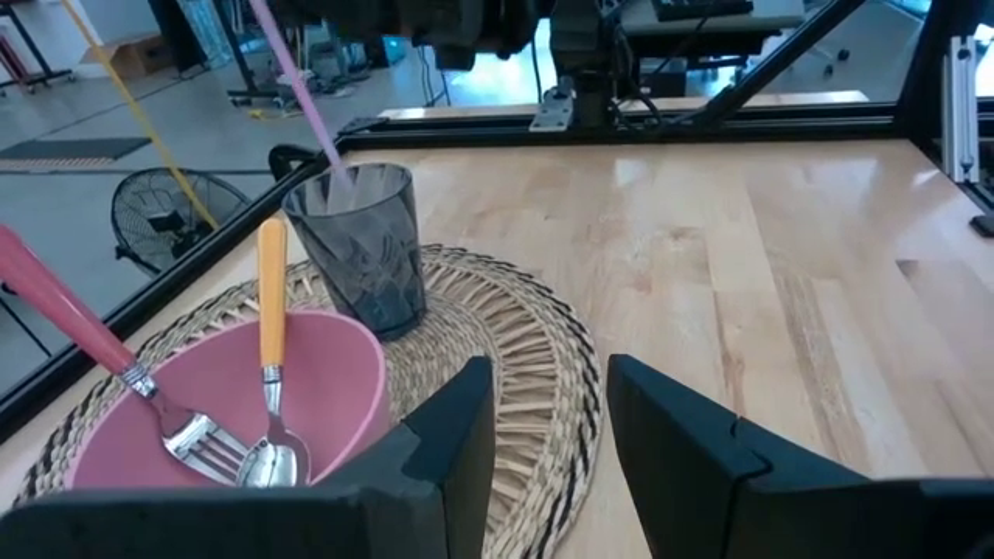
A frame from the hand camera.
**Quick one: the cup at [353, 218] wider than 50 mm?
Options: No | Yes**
Yes

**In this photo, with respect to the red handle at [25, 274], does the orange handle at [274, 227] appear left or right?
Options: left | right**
right

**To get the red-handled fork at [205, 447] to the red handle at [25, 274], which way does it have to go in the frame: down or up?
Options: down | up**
up

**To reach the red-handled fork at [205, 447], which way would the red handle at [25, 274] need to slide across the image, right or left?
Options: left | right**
right

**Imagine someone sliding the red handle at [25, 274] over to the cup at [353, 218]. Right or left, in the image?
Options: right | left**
right

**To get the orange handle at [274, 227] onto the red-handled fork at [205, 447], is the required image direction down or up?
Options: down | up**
down

